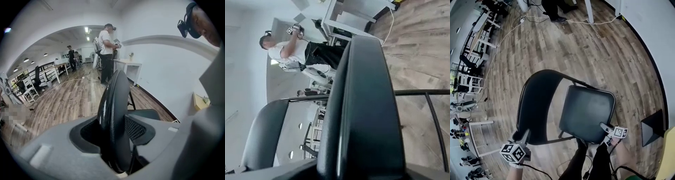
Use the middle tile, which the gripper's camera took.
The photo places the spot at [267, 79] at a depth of 269 centimeters.
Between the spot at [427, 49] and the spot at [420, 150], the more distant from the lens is the spot at [427, 49].
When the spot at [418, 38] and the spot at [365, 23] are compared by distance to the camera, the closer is the spot at [418, 38].
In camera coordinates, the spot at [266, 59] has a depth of 245 centimeters.
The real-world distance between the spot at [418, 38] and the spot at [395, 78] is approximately 37 centimeters.
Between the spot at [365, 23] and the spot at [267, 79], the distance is 280 centimeters.
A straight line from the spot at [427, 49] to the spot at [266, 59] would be 311 centimeters long.
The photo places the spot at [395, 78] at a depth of 79 centimeters.
